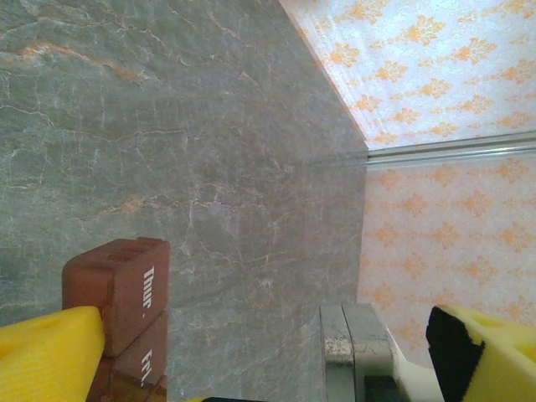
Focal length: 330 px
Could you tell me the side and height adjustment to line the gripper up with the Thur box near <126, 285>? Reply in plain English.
Depth aside, aligning with the Thur box near <126, 285> needs a move of 0.043 m left and 0.007 m up.
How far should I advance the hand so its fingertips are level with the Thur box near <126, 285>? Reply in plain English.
The fingertips would come level with the Thur box near <126, 285> after a forward move of 0.008 m.
